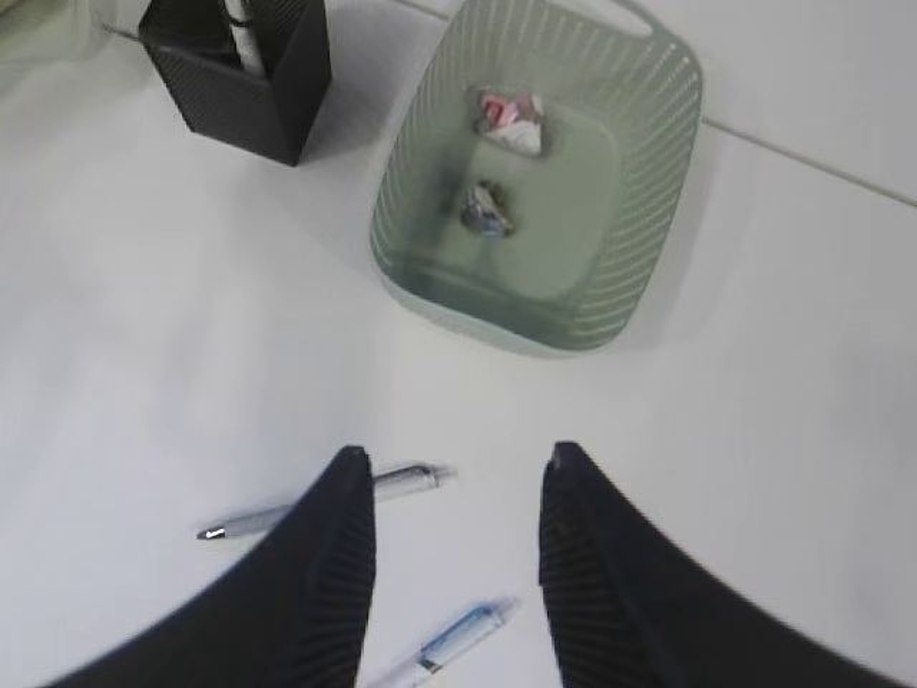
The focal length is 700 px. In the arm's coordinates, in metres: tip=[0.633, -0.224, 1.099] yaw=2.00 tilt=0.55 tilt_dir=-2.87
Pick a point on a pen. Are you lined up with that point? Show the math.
Pen: at (416, 479)
Going straight down, the gripper lands at: (395, 417)
Gap right in the picture ≈ 0.012 m
Gap up in the picture ≈ -0.036 m
Picture right, in the arm's axes = (cos(yaw), sin(yaw)) = (cos(2.00), sin(2.00)) = (-0.416, 0.909)
Picture up, in the arm's axes = (-sin(yaw), cos(yaw)) = (-0.909, -0.416)
Move = gap right * picture right + gap up * picture up = 0.012 * (-0.416, 0.909) + (-0.036) * (-0.909, -0.416) = (0.028, 0.026) m
Target = tip + move = (0.633, -0.224) + (0.028, 0.026) = (0.661, -0.198) m
Length of the move = sqrt(0.028^2 + 0.026^2) = 0.038 m
Lined up (within 0.02 m)? 0.038 >= 0.02, so no
